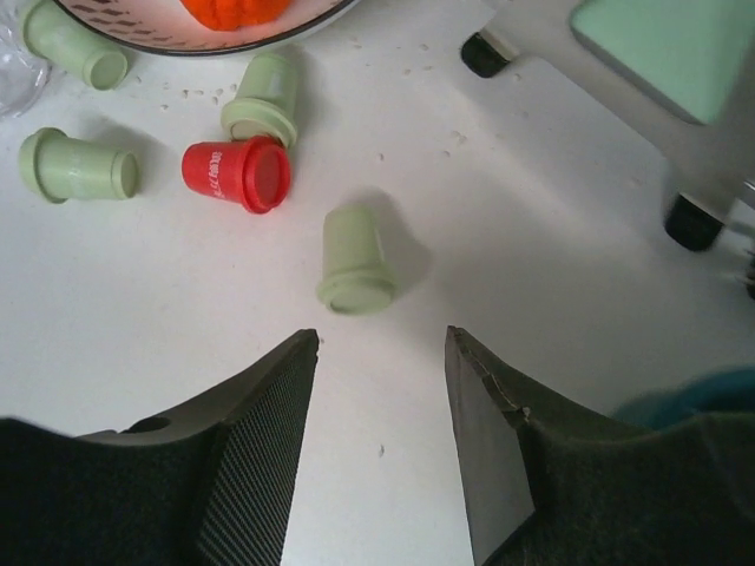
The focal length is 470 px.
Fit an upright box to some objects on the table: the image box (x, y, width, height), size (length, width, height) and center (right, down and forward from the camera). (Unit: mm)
light green cup: [317, 205, 79, 111]; [45, 31, 33]; [-8, -10, 207] mm
red cup: [182, 137, 109, 78]; [49, 31, 33]; [-65, -48, 218] mm
light green cup: [221, 53, 77, 94]; [44, 33, 34]; [-52, -86, 224] mm
light green cup: [19, 129, 120, 75]; [43, 30, 33]; [-141, -51, 224] mm

